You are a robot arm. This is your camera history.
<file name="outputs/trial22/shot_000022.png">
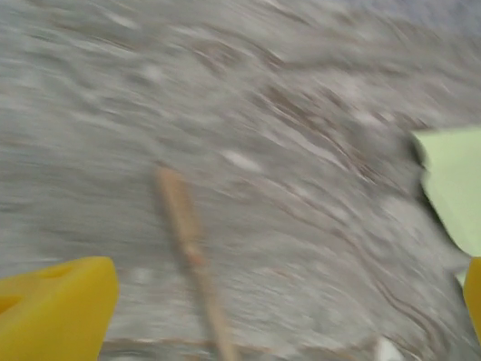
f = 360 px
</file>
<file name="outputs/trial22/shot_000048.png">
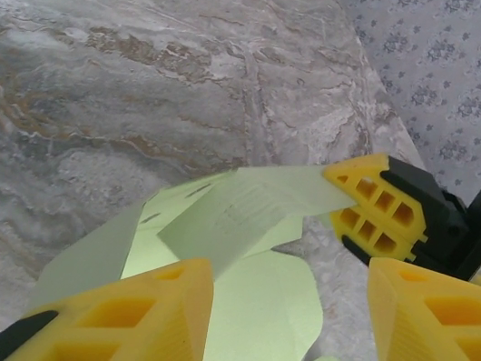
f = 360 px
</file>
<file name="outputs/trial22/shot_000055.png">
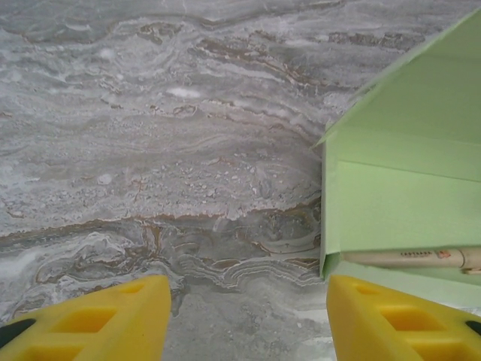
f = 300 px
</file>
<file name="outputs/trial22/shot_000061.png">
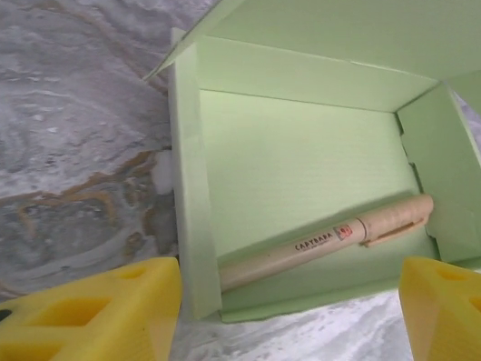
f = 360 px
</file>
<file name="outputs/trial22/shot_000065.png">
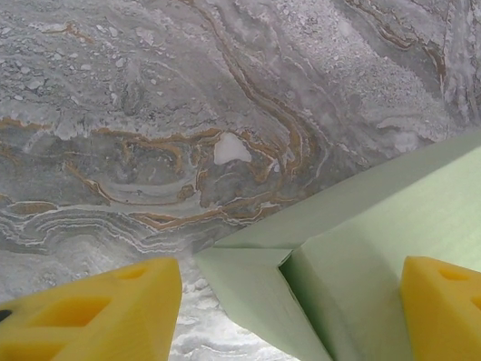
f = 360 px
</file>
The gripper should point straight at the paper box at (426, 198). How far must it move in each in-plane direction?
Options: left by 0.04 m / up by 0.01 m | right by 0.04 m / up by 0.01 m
right by 0.04 m / up by 0.01 m
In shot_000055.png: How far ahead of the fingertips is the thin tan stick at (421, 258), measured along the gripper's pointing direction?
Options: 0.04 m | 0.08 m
0.08 m
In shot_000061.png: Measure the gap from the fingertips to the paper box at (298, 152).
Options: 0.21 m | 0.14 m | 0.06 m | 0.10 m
0.10 m
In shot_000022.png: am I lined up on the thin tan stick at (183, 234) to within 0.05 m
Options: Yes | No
No
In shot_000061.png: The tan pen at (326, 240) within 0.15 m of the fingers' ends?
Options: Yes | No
Yes
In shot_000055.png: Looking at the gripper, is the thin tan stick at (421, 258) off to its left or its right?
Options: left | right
right
